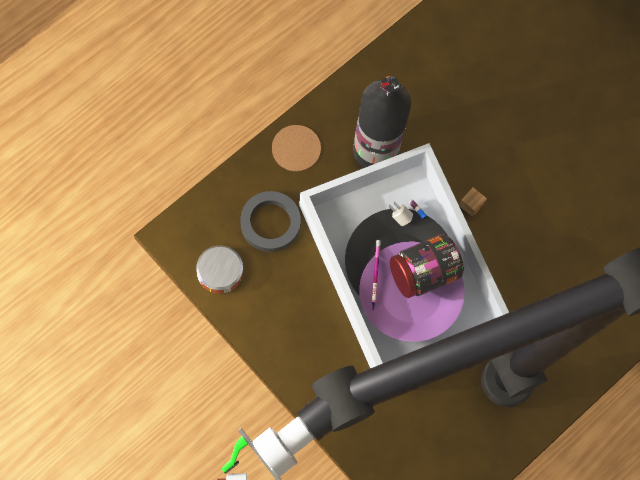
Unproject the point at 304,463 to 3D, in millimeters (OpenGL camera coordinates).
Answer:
(-35, -504, -3006)

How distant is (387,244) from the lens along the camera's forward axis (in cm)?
249.5

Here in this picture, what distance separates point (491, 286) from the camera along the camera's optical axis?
2408mm

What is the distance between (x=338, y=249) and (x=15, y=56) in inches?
47.17

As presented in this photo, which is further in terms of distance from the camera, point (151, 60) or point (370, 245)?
point (151, 60)

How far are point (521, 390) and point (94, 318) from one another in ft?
3.887

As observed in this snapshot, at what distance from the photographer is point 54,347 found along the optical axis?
10.049ft

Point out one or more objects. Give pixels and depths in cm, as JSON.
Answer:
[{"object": "bottle", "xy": [381, 121], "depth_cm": 231.7}]

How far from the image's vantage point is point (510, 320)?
198.7 cm

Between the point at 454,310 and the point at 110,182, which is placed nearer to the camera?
the point at 454,310

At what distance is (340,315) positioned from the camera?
245.9 cm

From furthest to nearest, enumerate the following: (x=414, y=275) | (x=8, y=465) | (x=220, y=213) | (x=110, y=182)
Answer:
1. (x=110, y=182)
2. (x=8, y=465)
3. (x=220, y=213)
4. (x=414, y=275)

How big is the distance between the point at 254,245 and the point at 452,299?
14.92 inches

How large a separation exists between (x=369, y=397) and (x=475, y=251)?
48.7 centimetres

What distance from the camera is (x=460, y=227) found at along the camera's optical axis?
2.447 m

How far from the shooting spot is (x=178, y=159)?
3.209 m

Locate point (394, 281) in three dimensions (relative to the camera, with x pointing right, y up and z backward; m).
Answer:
(0.137, -0.076, -2.459)

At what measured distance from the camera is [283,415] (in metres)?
3.036
